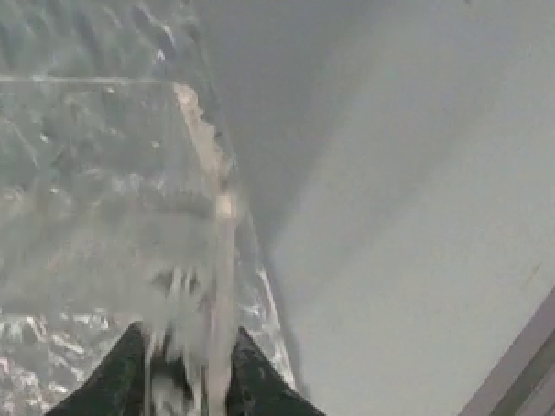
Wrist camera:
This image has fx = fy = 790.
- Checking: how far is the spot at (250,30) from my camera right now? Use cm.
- 18.6 cm.
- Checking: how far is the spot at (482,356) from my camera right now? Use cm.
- 23.0 cm.
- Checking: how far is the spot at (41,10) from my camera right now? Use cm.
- 17.0 cm.
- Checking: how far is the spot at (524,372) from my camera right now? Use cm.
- 26.0 cm.
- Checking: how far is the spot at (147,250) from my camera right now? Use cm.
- 19.0 cm.
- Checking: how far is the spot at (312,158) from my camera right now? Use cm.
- 19.9 cm.
